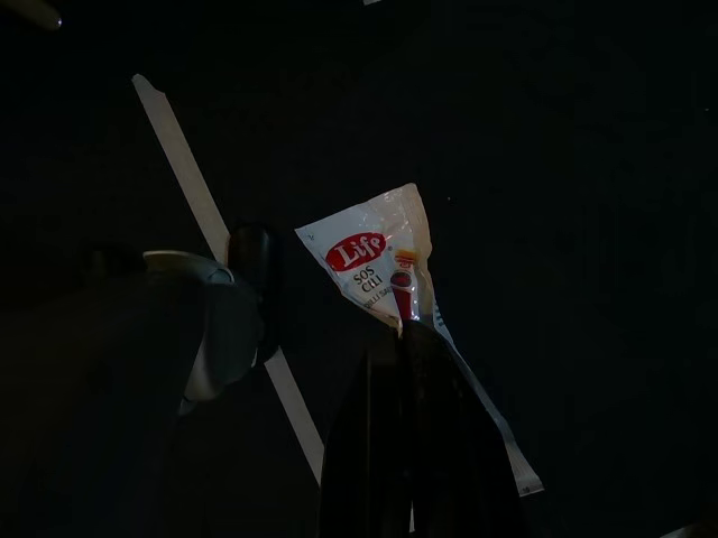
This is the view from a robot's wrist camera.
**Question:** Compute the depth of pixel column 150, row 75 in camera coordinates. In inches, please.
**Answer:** 23.0 in

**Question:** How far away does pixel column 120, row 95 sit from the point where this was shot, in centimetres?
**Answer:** 58.5 cm

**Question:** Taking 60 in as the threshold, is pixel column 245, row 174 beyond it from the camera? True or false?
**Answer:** False

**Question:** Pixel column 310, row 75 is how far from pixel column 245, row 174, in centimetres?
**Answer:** 15.5 cm

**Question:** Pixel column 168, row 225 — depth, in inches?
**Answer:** 24.4 in

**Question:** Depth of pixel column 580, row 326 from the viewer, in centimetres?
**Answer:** 65.0 cm

